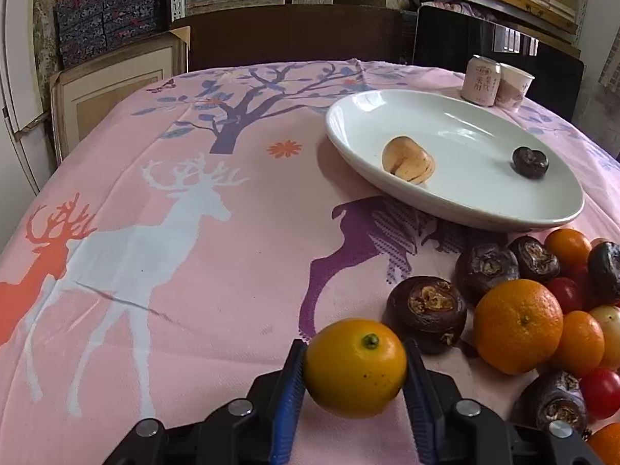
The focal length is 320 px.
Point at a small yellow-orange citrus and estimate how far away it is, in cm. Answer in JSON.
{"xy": [356, 368], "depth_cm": 9.4}
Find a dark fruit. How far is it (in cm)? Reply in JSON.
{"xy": [530, 162], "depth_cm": 27.4}
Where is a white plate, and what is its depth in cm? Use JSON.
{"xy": [357, 123], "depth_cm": 29.1}
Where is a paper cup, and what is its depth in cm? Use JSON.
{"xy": [513, 86], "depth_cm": 45.1}
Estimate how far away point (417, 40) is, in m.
0.949
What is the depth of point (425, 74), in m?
0.565
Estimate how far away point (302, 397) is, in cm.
10.4
